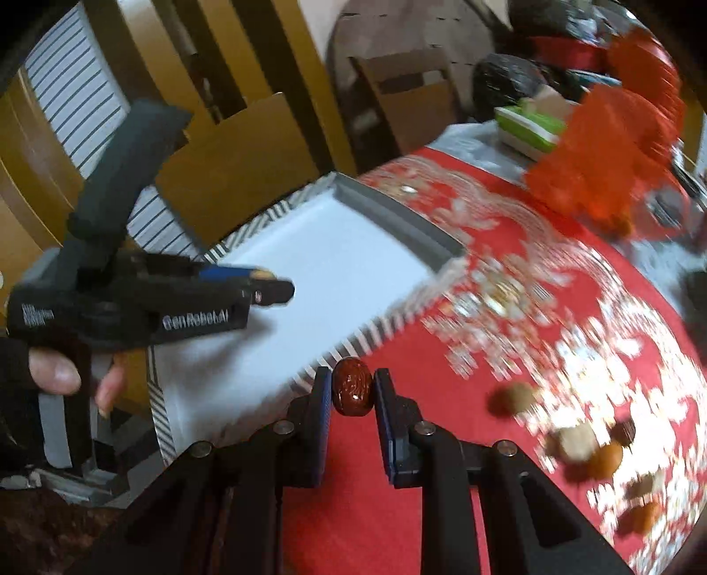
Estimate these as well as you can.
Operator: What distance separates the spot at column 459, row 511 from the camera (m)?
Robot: About 0.042 meters.
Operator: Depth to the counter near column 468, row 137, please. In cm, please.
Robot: About 40.7 centimeters.
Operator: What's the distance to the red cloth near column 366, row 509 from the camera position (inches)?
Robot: About 6.1 inches.
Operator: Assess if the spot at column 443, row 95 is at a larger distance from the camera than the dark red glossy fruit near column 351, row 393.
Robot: Yes.
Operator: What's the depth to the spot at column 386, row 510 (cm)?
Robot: About 15.1 centimeters.
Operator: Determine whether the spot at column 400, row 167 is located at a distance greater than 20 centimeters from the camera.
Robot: Yes.
